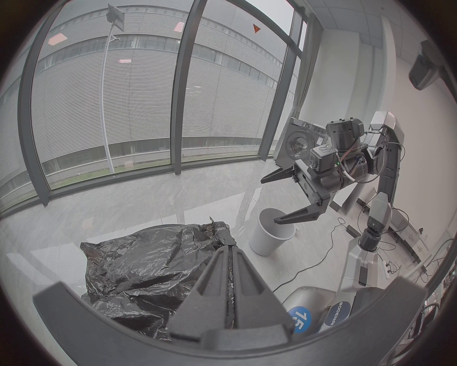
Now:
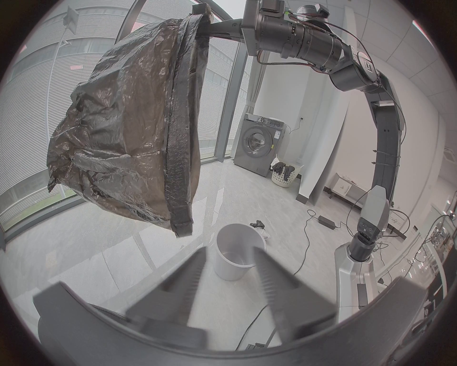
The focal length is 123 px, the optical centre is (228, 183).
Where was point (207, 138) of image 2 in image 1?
[253, 136]
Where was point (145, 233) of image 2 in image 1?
[198, 207]
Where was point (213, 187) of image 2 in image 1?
[255, 181]
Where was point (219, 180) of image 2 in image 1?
[261, 176]
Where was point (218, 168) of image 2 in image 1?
[260, 166]
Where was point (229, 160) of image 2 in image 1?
[271, 160]
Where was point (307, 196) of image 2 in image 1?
[340, 204]
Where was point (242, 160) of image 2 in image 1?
[284, 161]
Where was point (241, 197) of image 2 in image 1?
[279, 194]
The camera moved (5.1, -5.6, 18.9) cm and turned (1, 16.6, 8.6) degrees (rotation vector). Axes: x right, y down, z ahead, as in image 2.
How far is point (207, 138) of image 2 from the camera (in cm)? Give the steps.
In image 1: (253, 136)
Lens distortion: small
Without the rotation = (253, 136) rotated by (-1, -16.6, -8.6) degrees = (210, 138)
Shift in x = 210 − 207 = 3 px, too small to triangulate
Depth ≈ 171.1 cm
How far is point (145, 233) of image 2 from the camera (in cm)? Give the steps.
In image 1: (198, 207)
Lens distortion: too large to triangulate
Depth ≈ 64.7 cm
